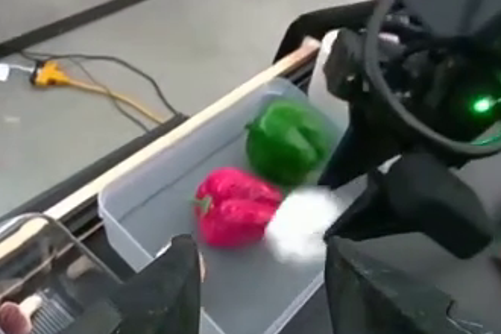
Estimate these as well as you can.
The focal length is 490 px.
Which of the gripper's sides, right or left, faces the green pepper seen at [287, 137] from the wrist camera's view? Answer: right
If the screen darkens row by row starting at the top, which of the green pepper seen at [287, 137] or the red pepper seen at [237, 202] goes dark first? Answer: the green pepper
